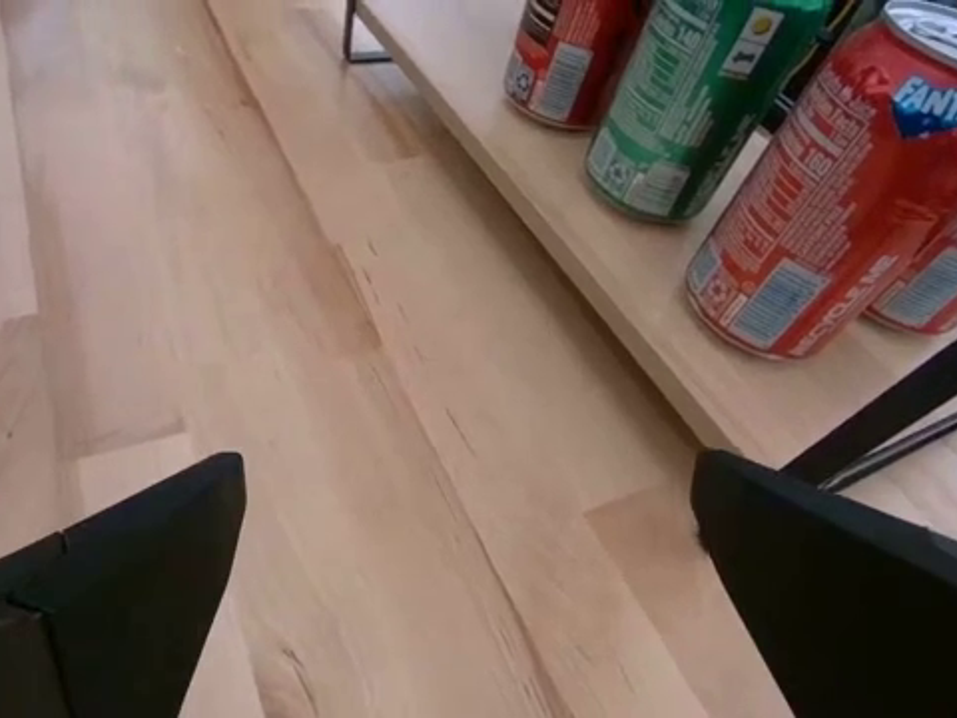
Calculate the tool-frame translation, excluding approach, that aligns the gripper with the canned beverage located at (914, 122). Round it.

You'd move 14 centimetres to the right and 6 centimetres up.

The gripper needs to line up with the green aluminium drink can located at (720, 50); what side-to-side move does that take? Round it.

Roughly 11 centimetres to the right.

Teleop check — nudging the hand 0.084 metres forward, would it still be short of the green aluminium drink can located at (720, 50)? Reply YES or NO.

YES.

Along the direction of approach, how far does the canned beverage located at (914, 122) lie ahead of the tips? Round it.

Approx. 11 centimetres.

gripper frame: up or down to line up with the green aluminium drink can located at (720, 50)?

It's up.

